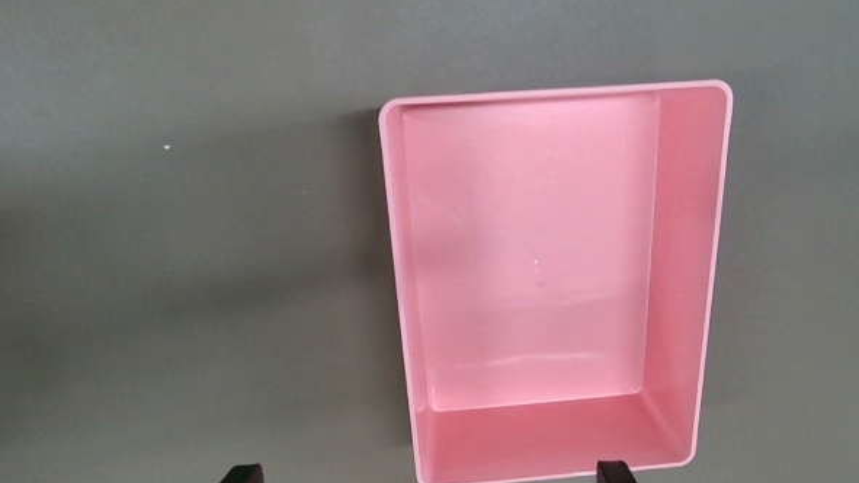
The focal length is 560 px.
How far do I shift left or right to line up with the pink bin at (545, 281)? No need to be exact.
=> right by 9 centimetres
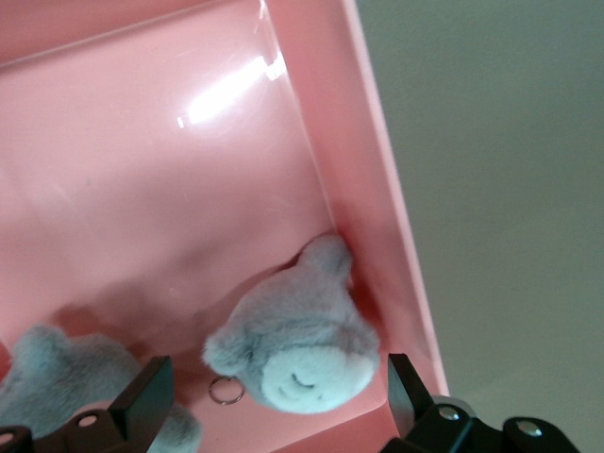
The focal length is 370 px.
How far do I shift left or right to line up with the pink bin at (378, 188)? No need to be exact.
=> right by 5 centimetres
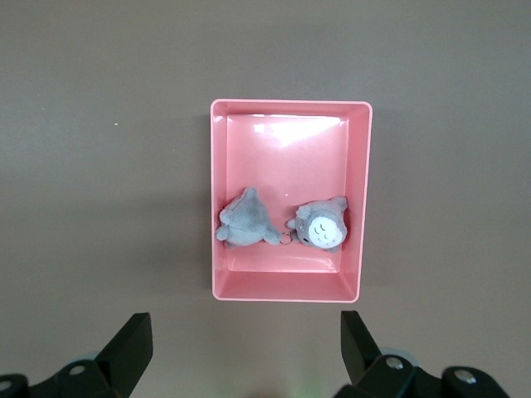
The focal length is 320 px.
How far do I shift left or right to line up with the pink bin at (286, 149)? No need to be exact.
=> right by 5 centimetres
